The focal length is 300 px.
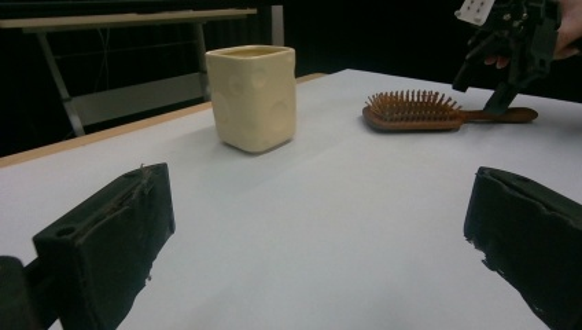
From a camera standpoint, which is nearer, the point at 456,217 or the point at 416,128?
the point at 456,217

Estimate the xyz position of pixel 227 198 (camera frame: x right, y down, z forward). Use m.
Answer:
(-0.059, 0.031, 0.277)

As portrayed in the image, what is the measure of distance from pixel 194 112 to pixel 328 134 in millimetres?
279

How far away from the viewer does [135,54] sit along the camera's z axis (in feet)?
5.447

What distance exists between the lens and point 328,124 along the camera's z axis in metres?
0.435

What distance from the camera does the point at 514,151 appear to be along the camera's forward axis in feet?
1.125

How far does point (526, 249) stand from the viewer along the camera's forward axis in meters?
0.070

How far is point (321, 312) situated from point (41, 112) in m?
1.797

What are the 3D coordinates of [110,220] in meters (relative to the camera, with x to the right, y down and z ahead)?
(-0.040, 0.012, 0.066)

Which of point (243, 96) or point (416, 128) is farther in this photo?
point (416, 128)

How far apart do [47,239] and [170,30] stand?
1.978m

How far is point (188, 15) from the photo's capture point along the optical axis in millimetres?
1277

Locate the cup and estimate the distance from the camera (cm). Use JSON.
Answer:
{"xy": [253, 96], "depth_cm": 31.3}

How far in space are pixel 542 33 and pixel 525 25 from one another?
21 mm

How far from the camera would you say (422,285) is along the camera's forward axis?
18.8 centimetres

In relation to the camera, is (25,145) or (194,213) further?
(25,145)

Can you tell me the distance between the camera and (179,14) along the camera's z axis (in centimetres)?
125.1

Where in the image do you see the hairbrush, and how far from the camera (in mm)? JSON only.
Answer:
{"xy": [412, 113], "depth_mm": 397}

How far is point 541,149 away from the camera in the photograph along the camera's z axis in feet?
1.142
